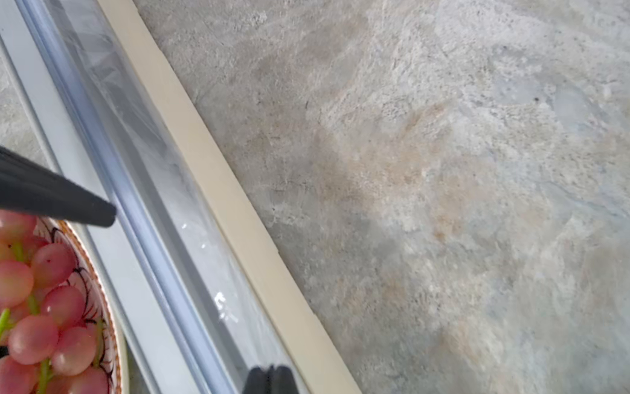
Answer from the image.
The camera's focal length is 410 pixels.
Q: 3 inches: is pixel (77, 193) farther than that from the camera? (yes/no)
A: yes
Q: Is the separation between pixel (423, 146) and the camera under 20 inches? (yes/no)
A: yes
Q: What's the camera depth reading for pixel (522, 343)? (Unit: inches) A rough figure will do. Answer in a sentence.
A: It's 7 inches away.
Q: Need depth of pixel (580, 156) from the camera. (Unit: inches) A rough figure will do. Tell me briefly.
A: Roughly 7 inches from the viewpoint.
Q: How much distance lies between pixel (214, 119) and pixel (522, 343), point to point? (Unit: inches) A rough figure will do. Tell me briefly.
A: Around 7 inches, point to point.
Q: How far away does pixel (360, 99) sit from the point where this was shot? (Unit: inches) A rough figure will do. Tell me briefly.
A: Somewhere near 8 inches.
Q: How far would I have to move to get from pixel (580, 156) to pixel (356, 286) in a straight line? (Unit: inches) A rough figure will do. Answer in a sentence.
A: The distance is about 4 inches.
